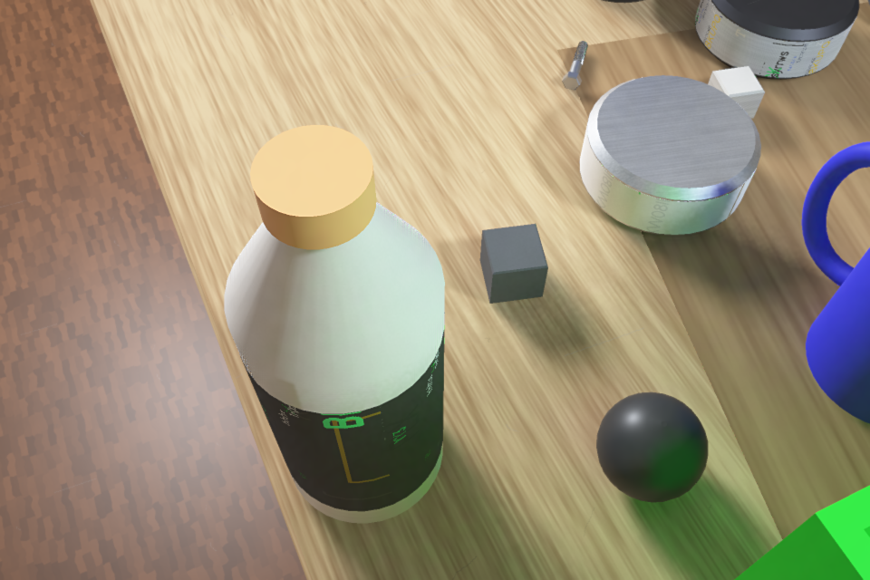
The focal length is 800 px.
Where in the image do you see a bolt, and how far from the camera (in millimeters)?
[574,72], 455 millimeters

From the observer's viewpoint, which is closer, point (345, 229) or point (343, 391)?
point (345, 229)

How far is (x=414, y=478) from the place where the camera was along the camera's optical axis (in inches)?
11.95

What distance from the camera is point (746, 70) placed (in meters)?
0.438

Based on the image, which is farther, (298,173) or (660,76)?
(660,76)

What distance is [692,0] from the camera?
50.6cm

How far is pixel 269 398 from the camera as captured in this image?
0.798 ft

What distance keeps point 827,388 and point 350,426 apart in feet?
0.736

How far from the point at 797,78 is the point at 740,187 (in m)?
0.130

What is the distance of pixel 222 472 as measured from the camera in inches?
48.10

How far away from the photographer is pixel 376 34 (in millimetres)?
488

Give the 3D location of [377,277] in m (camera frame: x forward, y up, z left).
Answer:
(0.213, 0.003, 0.015)

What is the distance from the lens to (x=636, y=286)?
15.16 inches

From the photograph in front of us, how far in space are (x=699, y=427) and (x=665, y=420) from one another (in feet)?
0.051

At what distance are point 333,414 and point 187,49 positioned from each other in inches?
12.89

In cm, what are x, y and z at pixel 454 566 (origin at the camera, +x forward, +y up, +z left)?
(31.3, -10.8, -0.8)

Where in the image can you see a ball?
(652, 447)

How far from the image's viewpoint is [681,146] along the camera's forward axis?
0.388 m

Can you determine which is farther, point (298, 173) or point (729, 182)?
point (729, 182)
